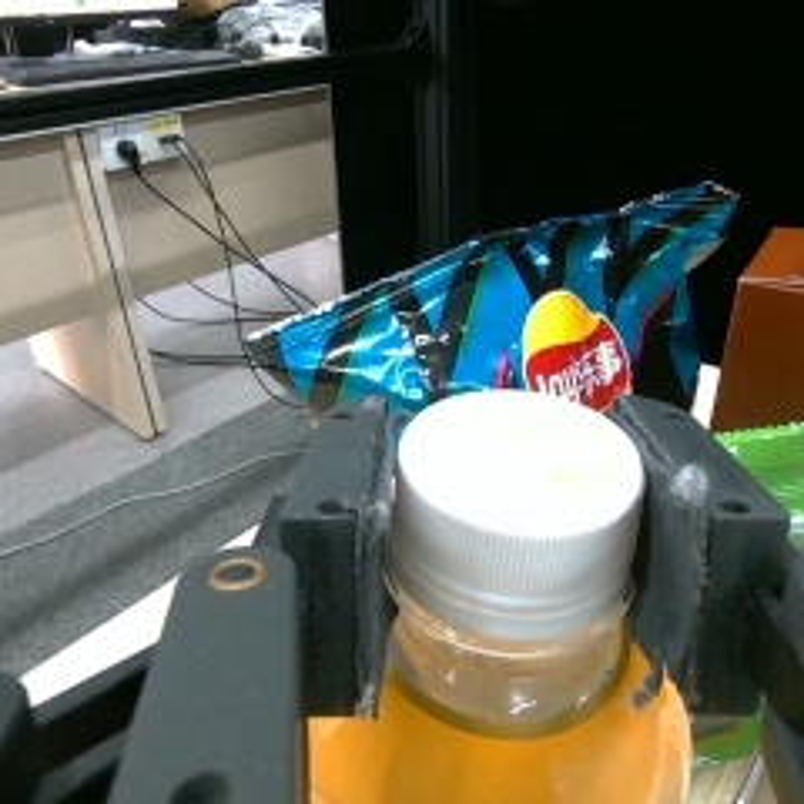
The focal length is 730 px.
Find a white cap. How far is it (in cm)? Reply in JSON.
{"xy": [517, 463], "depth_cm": 7.9}
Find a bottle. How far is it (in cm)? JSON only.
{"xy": [514, 721], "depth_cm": 7.5}
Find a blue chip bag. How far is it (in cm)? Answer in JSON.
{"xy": [537, 309], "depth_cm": 22.4}
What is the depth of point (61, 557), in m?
1.338
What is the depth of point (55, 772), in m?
0.061
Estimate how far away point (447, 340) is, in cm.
20.8
